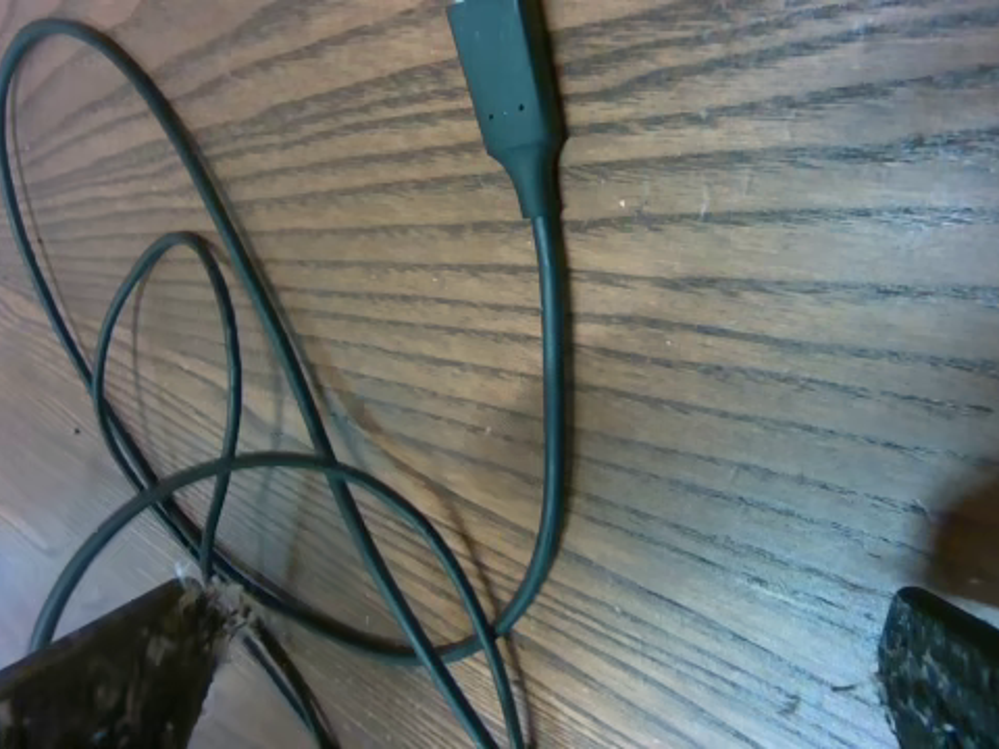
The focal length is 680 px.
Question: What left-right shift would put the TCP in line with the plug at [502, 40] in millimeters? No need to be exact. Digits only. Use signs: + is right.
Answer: -9

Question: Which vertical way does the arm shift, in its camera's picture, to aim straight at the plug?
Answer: up

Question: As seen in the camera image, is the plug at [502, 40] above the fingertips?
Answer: yes

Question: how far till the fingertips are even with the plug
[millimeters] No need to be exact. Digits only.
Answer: 49

